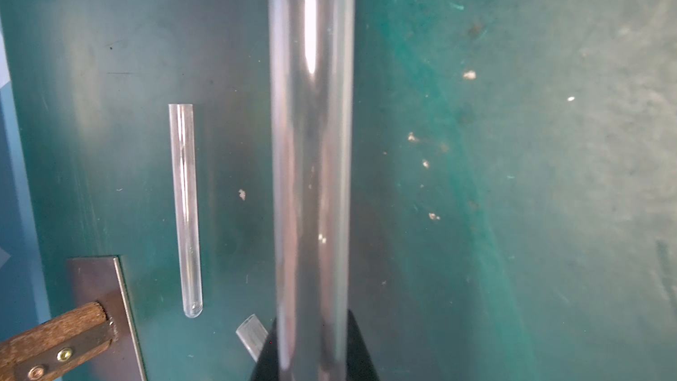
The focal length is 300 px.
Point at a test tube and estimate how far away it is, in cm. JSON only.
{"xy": [178, 109], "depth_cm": 21.1}
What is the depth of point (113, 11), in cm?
24.5
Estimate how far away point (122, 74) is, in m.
0.249
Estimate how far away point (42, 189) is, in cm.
39.0
